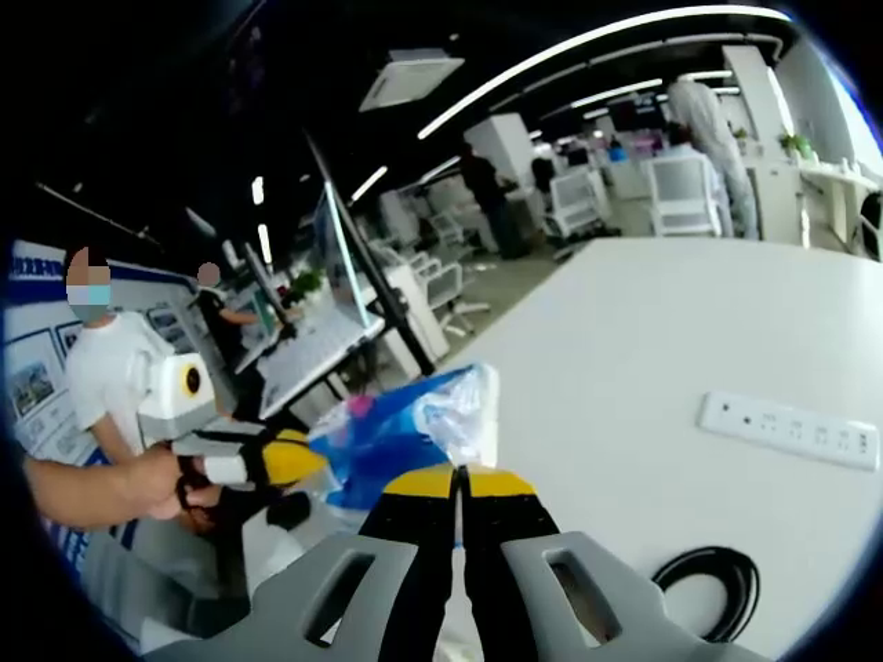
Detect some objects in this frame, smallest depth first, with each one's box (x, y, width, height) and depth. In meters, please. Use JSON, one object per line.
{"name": "white office chair", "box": [544, 167, 56, 94], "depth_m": 2.356}
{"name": "white office chair", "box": [429, 211, 37, 36], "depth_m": 4.292}

